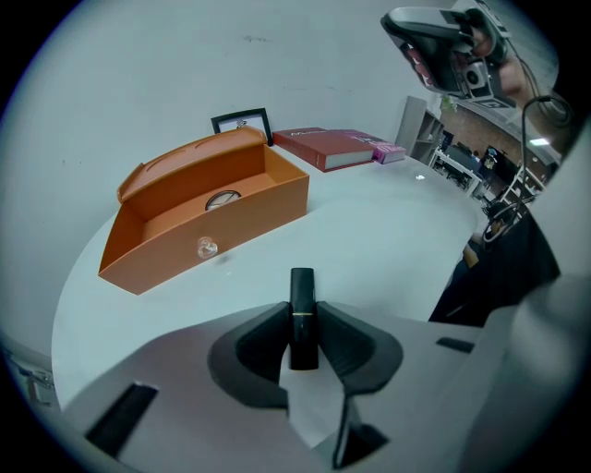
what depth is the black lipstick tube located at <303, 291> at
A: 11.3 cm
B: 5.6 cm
A
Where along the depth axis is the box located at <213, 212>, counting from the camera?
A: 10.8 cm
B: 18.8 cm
A
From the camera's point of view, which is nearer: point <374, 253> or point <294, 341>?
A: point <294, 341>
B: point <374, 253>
A
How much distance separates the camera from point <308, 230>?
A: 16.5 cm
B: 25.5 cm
A
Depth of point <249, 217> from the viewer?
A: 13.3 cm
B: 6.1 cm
A
